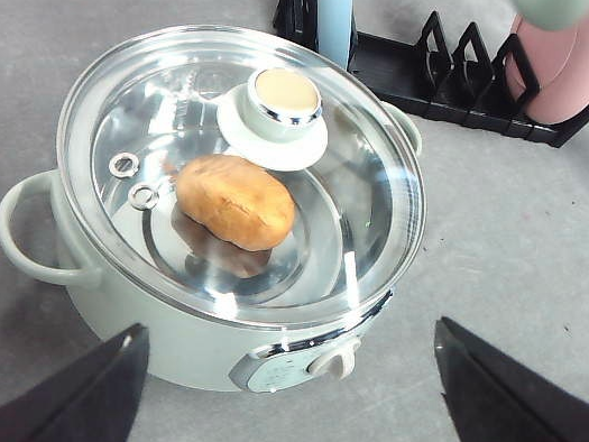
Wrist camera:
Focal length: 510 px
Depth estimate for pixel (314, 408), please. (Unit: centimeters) 40.3 cm.
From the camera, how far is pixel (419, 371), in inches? 17.7 in.
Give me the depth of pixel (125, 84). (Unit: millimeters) 345 mm.
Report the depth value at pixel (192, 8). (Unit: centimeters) 62.2 cm.
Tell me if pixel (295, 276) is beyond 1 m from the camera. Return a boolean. False
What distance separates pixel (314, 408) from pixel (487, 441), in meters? 0.322 m.
